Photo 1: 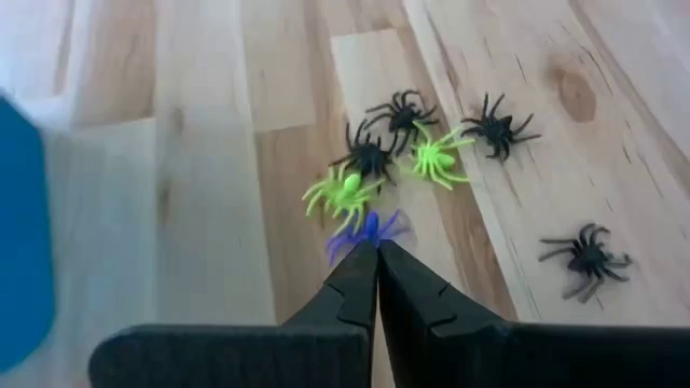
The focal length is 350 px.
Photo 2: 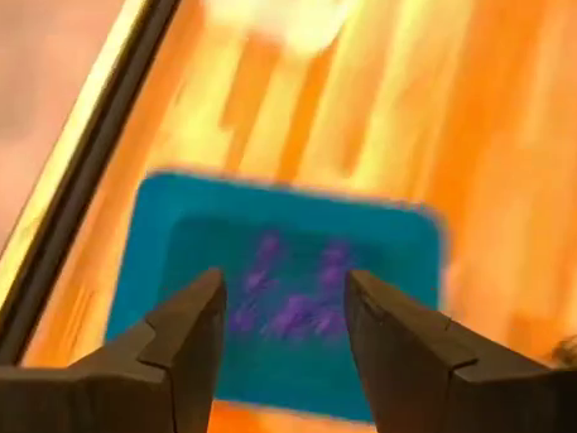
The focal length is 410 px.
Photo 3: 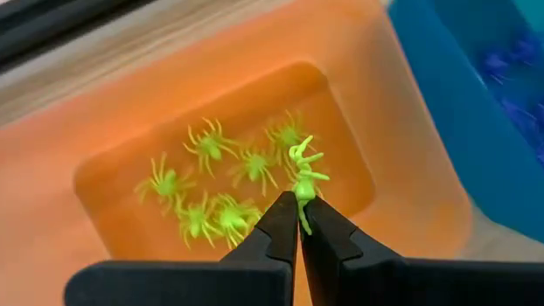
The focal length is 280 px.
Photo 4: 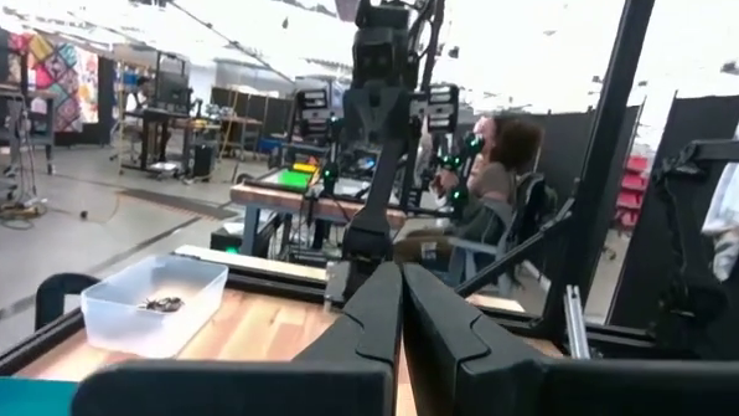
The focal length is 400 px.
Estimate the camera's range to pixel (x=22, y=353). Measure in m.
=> 0.437 m
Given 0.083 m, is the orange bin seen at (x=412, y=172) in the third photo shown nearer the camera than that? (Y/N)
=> N
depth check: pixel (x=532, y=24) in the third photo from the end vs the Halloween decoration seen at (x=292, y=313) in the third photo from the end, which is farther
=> pixel (x=532, y=24) in the third photo from the end
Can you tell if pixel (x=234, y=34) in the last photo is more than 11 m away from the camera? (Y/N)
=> N
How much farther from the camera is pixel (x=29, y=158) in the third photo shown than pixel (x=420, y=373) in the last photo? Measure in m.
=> 0.075 m
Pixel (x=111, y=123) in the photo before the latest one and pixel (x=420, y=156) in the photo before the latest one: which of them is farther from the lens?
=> pixel (x=420, y=156) in the photo before the latest one
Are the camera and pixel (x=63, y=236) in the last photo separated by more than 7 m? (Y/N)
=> N
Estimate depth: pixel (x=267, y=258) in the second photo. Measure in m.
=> 0.298 m
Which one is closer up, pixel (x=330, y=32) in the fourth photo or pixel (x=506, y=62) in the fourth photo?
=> pixel (x=506, y=62) in the fourth photo
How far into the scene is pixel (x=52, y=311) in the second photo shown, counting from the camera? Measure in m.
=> 0.272 m
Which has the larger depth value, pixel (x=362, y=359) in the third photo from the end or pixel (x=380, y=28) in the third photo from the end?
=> pixel (x=380, y=28) in the third photo from the end
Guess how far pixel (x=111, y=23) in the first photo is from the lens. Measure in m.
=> 0.177 m
